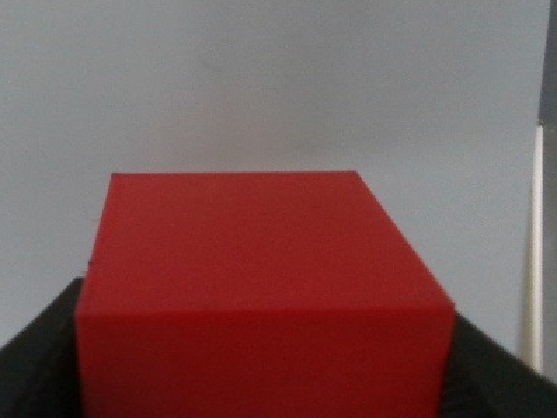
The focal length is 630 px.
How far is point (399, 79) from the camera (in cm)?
16.9
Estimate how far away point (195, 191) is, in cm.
13.4
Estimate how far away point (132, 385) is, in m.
0.095
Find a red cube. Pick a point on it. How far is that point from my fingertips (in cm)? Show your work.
Where the fingertips would meet: at (240, 340), depth ~ 11.9 cm
Red cube: at (264, 307), depth ~ 9.3 cm
Ahead = object depth - fingertip depth = 9.3 - 11.9 = -2.6 cm
Right of the fingertips ~ 0.2 cm
Down from the fingertips ~ -1.2 cm
Total distance = sqrt(ahead**2 + right**2 + down**2) = sqrt((-2.6)**2 + 0.2**2 + (-1.2)**2) = 2.9 cm
